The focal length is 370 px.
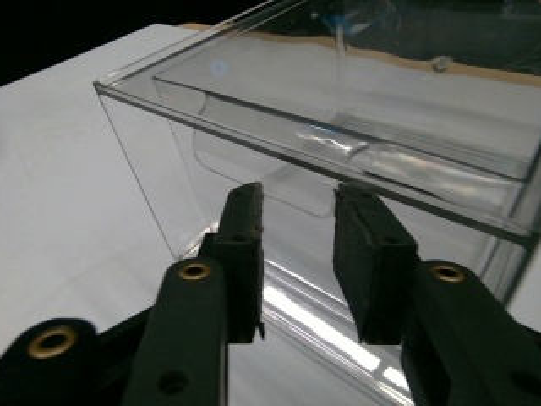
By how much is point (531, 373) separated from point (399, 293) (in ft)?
0.092

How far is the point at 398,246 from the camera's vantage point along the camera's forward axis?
71 mm

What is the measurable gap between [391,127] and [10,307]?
11.63 inches

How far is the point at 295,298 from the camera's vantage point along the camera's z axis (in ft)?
0.637

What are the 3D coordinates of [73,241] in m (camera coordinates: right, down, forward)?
(-0.134, 0.026, 0.250)

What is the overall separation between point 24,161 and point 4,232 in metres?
0.098

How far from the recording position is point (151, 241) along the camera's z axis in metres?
0.242

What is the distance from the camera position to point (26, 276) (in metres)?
0.232

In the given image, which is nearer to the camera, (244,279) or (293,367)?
(244,279)

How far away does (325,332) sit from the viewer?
18.1cm

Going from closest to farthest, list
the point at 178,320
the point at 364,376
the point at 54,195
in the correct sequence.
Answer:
the point at 178,320 < the point at 364,376 < the point at 54,195

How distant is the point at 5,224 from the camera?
0.273 metres

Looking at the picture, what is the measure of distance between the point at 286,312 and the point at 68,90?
0.410m

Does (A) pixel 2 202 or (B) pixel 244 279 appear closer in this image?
(B) pixel 244 279

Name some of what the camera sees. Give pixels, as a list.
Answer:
- tab-like feature (293,181)

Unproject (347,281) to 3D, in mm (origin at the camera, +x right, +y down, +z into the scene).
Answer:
(19, 19, 89)

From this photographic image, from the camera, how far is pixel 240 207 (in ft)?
0.295

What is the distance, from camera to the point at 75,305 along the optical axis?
211 mm
